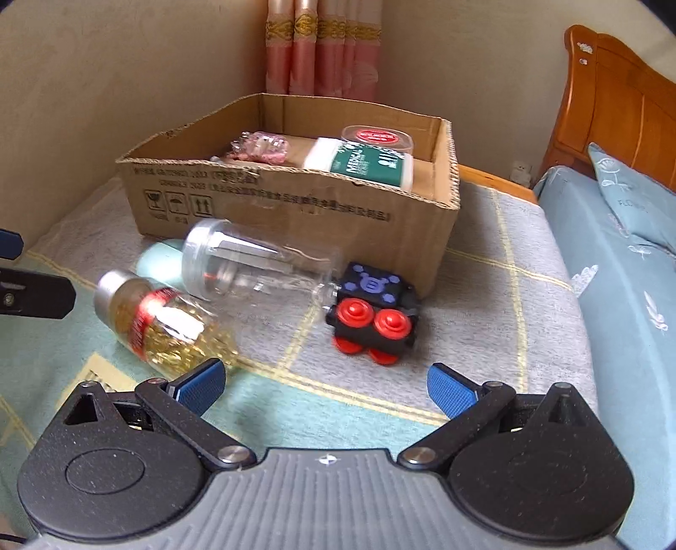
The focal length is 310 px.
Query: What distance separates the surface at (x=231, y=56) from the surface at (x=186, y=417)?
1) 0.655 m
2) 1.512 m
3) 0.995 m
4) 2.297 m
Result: 1
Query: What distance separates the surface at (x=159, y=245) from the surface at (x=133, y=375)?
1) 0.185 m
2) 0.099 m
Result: 2
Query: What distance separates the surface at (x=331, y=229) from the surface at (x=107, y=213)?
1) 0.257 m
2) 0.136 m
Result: 1
